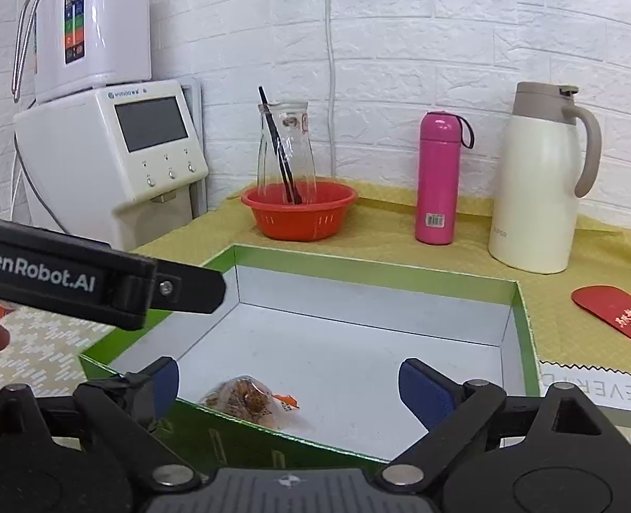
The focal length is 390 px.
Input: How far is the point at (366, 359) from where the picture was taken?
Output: 12.9 inches
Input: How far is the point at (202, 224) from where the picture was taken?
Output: 26.9 inches
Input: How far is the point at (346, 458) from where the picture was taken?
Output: 6.2 inches
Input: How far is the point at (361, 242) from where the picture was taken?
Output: 23.2 inches
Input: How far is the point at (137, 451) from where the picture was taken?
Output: 2.3 inches
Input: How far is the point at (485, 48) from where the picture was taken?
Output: 20.3 inches
